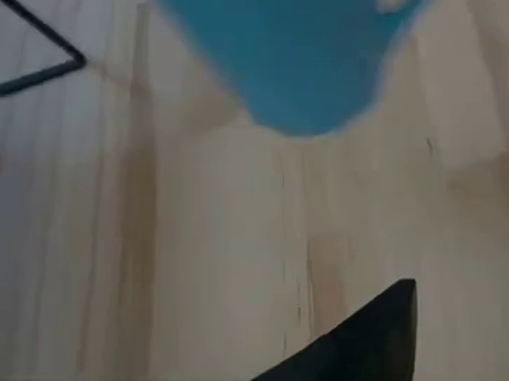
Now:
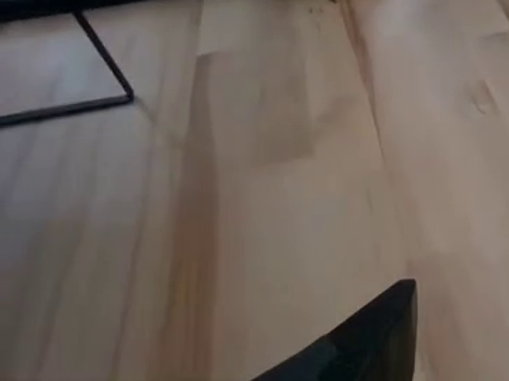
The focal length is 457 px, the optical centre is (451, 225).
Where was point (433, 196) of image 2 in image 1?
[340, 163]
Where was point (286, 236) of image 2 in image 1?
[209, 210]
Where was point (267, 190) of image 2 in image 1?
[196, 161]
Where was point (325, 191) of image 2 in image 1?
[244, 161]
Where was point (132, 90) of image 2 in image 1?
[81, 53]
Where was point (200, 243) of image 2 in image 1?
[142, 217]
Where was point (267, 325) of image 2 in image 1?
[193, 296]
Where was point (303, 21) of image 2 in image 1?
out of view
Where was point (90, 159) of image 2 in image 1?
[55, 132]
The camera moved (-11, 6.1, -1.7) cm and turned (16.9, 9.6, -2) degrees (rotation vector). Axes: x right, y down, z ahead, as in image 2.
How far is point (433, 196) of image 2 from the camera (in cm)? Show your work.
In image 1: (340, 163)
Lens distortion: small
Without the rotation = (340, 163) rotated by (-16.9, -9.6, 2) degrees = (254, 294)
Disparity in x = 254 - 433 = -179 px
Pixels from centre = 254 - 451 = -197 px
Depth = (focal length * move right - pixels from centre * move ahead) / disparity = (457 * (-11) - (-197) * (-1.7)) / (-179) = (-5027 - 334.9) / (-179) = -5361.9 / (-179) = 30.0 cm
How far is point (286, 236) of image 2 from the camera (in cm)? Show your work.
In image 1: (209, 210)
Lens distortion: small
Without the rotation = (209, 210) rotated by (-16.9, -9.6, 2) degrees = (87, 343)
Disparity in x = 87 - 286 = -199 px
Pixels from centre = 87 - 451 = -364 px
Depth = (focal length * move right - pixels from centre * move ahead) / disparity = (457 * (-11) - (-364) * (-1.7)) / (-199) = (-5027 - 618.8) / (-199) = -5645.8 / (-199) = 28.4 cm
